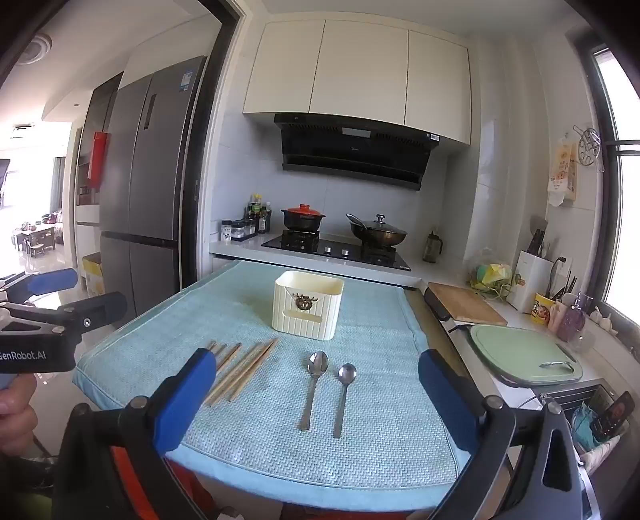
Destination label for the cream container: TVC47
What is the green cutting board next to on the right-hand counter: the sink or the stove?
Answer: The sink.
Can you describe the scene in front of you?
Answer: I'm in a bright kitchen, facing a table covered with a light blue cloth. A cream container, some wooden chopsticks and two metal spoons are on the table. Behind it are a stove with cookware and a black range hood, with a grey refrigerator to the left and a counter by a window to the right.
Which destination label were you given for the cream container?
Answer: The cream container's destination label is TVC47.
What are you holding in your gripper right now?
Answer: Nothing, the gripper is empty.
depth check: the larger spoon at pixel (318, 363) beyond the lidded wok at pixel (378, 232)? Answer yes or no.
Answer: no
